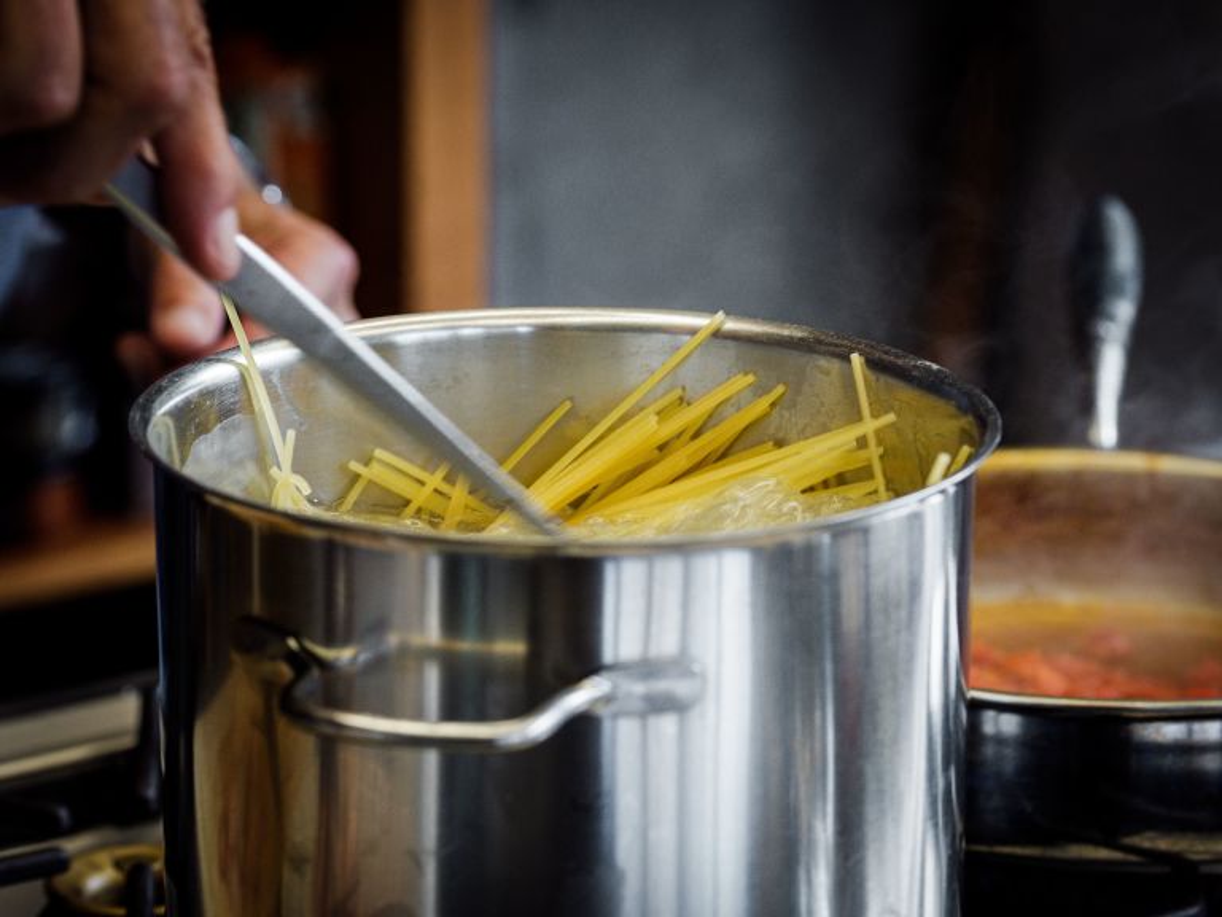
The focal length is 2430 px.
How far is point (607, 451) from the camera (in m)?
0.778
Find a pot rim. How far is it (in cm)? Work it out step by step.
Pixel: (600, 320)
Opposite edges: (129, 429), (995, 416)
Size in pixels = √((995 - 129)² + (429 - 416)²) = 866 px
Actual size ≈ 25.6 cm
Depth = focal length × actual size / size in pixels = 2430 × 25.6 / 866 = 71.8 cm
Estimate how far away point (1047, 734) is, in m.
0.745
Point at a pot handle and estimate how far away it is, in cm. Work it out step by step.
Pixel: (494, 734)
Opposite edges: (287, 715), (700, 693)
Size in pixels = √((700 - 287)² + (715 - 693)²) = 414 px
Actual size ≈ 9.8 cm
Depth = focal length × actual size / size in pixels = 2430 × 9.8 / 414 = 57.5 cm
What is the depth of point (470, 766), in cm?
59.3
